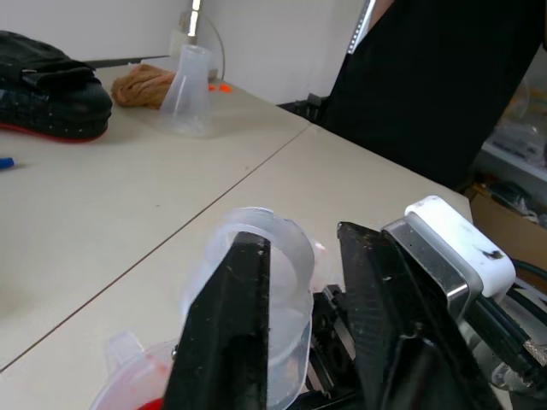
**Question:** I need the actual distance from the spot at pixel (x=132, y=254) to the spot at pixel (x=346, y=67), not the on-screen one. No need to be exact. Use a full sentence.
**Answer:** The segment joining the spot at pixel (x=132, y=254) and the spot at pixel (x=346, y=67) has a length of 70 cm.

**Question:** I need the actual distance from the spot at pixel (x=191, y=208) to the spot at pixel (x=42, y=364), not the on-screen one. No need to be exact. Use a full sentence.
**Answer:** The segment joining the spot at pixel (x=191, y=208) and the spot at pixel (x=42, y=364) has a length of 22 cm.

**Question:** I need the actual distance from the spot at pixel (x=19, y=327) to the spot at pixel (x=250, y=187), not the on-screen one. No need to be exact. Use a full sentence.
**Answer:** The segment joining the spot at pixel (x=19, y=327) and the spot at pixel (x=250, y=187) has a length of 31 cm.

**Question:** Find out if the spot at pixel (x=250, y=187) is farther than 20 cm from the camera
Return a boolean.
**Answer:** true

